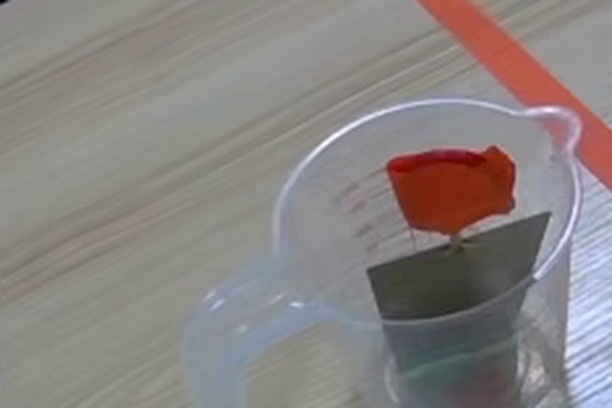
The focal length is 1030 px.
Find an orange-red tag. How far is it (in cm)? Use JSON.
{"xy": [451, 189], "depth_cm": 20.0}
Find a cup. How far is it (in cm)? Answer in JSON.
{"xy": [451, 375], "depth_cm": 31.3}
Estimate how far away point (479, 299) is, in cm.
28.9
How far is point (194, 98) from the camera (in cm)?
50.2
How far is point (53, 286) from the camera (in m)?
0.45
